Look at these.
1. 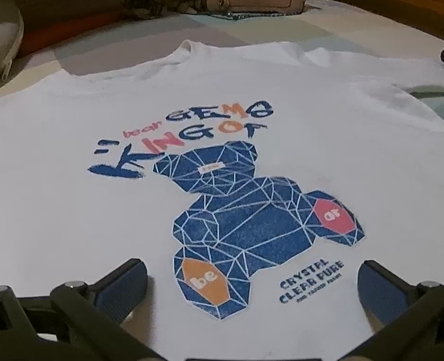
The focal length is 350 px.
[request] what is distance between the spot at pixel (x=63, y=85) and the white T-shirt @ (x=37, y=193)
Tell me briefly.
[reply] ~16.2 cm
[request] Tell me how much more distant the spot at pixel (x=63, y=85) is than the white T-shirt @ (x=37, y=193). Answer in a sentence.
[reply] That's about 11.8 cm.
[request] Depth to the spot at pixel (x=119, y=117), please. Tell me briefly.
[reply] Close to 27.0 cm.
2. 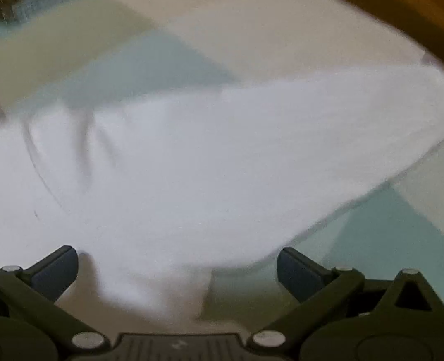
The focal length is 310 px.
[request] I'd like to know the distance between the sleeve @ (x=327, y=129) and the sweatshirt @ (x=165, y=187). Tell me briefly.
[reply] Best guess: 12.4 cm.
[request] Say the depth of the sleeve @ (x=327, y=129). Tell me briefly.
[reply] Roughly 21.6 cm from the viewpoint.
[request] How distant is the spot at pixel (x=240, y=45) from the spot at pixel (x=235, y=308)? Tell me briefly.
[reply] Around 22.8 cm, point to point.
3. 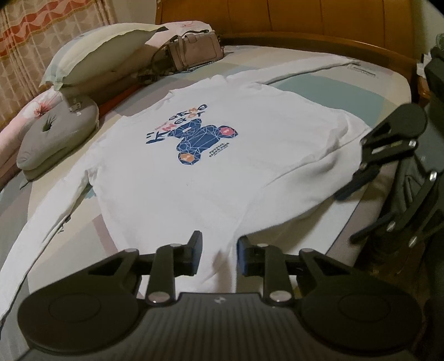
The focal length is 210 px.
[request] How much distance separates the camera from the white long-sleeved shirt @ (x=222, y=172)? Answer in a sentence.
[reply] The white long-sleeved shirt @ (x=222, y=172) sits about 26.5 cm away.
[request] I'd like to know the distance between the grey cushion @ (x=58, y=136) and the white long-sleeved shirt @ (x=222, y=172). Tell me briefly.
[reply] About 47.1 cm.
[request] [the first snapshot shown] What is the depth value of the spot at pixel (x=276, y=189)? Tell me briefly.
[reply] 20.1 cm, roughly.
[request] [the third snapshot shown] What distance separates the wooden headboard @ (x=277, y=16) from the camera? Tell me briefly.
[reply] Approximately 64.7 cm.
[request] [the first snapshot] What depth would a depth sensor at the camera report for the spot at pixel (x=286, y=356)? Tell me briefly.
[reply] Around 12.3 cm.
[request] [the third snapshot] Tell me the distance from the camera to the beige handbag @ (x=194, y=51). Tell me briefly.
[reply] 67.2 cm or so.
